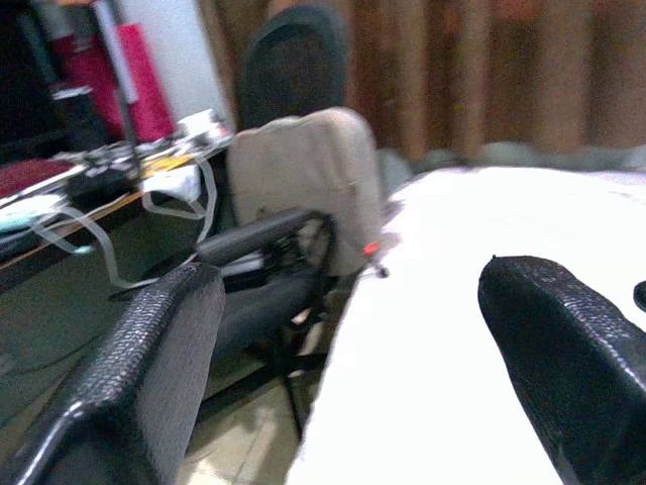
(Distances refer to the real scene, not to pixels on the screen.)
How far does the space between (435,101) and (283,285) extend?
57.7 cm

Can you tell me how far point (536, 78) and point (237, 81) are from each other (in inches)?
27.86

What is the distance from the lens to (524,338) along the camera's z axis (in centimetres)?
8.3

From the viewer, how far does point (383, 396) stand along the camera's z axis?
0.488m

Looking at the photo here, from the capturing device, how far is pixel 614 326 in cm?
6.6

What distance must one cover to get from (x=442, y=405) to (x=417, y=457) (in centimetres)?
7.1

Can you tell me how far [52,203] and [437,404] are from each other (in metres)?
0.703

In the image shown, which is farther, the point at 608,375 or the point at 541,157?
the point at 541,157

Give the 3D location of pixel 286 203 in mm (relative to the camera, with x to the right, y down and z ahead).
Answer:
(-84, -82, 869)

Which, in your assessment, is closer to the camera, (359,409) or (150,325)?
(150,325)

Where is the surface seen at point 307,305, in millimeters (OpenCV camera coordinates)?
(-38, 129, 849)

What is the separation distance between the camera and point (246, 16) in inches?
40.76

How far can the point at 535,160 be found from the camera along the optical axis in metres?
1.004

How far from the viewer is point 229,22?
1043mm

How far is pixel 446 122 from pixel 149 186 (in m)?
0.710

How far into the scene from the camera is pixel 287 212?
2.439 ft

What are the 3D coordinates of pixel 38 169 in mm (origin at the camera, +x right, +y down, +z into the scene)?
(-622, -160, 890)

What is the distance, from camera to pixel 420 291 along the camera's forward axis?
0.666 metres

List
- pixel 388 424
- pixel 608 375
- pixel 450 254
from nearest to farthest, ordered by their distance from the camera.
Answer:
pixel 608 375 < pixel 388 424 < pixel 450 254

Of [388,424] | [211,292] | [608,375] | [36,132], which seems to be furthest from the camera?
[36,132]

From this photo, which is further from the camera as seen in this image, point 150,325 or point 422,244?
point 422,244

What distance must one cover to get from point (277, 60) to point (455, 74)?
0.414 m

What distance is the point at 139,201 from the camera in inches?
31.33
